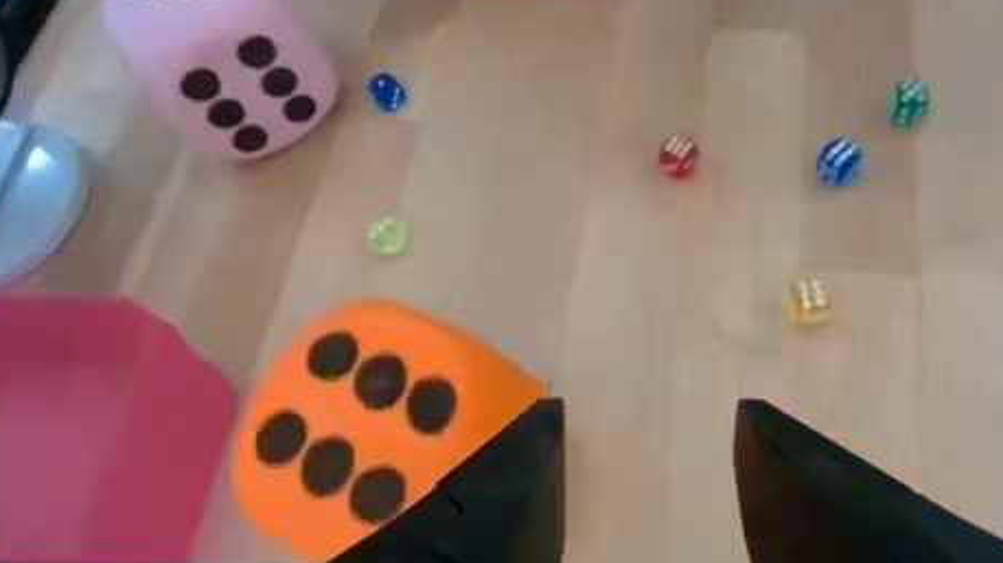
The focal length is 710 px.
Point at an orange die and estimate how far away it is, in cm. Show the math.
Location: (388, 395)
Edges: (247, 514), (461, 333)
Apparent size = √((461 − 247)² + (514 − 333)²) = 280 px
True size ≈ 8.4 cm
Distance from the camera = focal length × true size / apparent size = 710 × 8.4 / 280 = 21.3 cm
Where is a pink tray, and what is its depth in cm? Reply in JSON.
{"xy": [53, 410], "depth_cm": 32.5}
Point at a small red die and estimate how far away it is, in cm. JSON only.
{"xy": [682, 150], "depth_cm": 32.2}
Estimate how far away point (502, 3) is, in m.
0.390
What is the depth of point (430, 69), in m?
0.378
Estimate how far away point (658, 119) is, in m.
0.341
